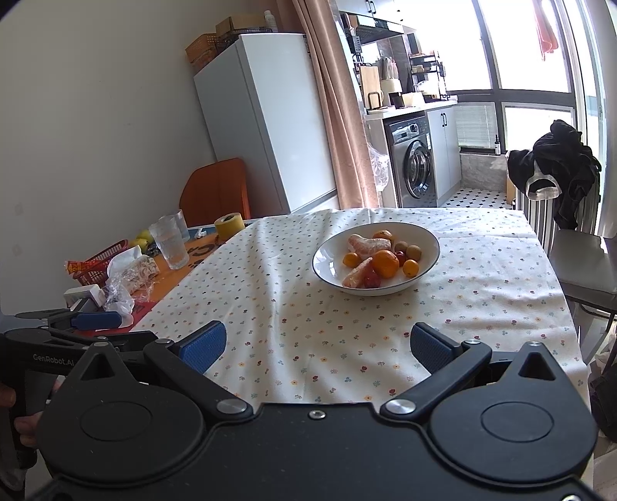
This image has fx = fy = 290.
**Pick the nearer of pixel x=156, y=62 and pixel x=529, y=104.**
Going with pixel x=156, y=62.

**Please give distance of pixel x=285, y=293 from pixel x=538, y=145.**
122.8 centimeters or so.

**At what distance from the camera does pixel x=285, y=293 appear?**
That's 47.7 centimeters.

**What distance separates pixel x=132, y=112 from the camera?**
The depth is 112.8 centimeters.

**Looking at this photo, what's the depth of pixel x=292, y=346?**
36.5 centimeters, roughly.

